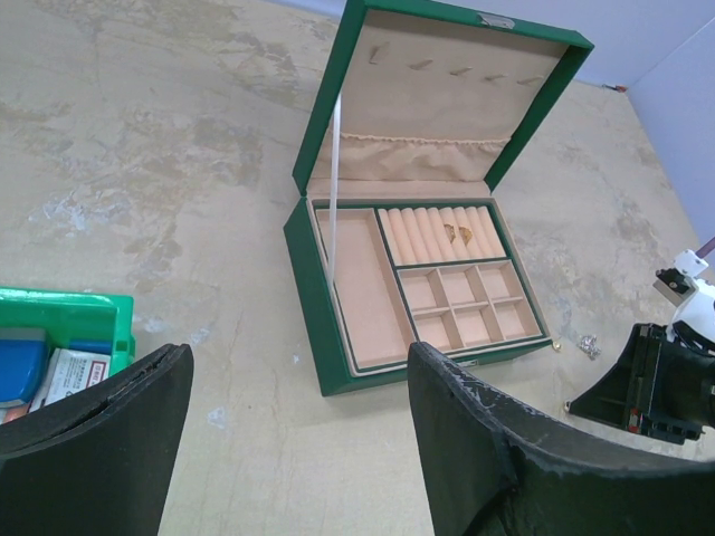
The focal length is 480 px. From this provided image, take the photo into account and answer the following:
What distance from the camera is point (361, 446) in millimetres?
416

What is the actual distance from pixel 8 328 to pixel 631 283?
28.01 inches

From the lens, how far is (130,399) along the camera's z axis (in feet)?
0.310

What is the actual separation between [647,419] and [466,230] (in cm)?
23.0

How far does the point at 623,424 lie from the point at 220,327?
371 mm

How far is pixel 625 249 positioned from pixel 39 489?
2.514ft

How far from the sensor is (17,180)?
0.386 metres

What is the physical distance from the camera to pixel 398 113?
1.384 feet

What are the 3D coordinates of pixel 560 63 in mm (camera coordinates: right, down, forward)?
(182, -184, 444)

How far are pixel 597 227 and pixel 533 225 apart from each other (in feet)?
0.402

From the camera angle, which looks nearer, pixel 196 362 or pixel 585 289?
pixel 196 362

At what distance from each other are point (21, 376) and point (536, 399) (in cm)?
47.1

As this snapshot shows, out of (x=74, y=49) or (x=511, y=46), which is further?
(x=74, y=49)

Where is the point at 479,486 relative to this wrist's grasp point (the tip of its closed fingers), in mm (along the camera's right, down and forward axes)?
(40, 12, -62)

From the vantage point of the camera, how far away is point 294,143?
0.533 m

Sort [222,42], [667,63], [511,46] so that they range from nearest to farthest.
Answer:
[511,46]
[222,42]
[667,63]

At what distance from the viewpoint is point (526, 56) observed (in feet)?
1.392

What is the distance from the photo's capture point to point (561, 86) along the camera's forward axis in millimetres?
458

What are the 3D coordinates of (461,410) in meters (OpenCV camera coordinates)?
(0.020, 0.028, 0.094)

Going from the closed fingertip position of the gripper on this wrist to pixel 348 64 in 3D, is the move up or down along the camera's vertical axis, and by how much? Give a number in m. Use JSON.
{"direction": "up", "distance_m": 0.173}

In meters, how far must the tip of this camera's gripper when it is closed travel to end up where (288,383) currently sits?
0.279

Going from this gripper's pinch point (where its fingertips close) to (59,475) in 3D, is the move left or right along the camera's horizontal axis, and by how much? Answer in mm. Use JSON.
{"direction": "left", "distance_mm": 27}

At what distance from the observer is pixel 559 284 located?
2.008 ft

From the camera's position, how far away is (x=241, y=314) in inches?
16.57

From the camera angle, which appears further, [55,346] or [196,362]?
[196,362]

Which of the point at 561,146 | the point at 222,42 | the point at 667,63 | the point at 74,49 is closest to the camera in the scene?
the point at 74,49

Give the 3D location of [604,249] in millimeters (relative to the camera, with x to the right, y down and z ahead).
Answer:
(339, -25, 682)
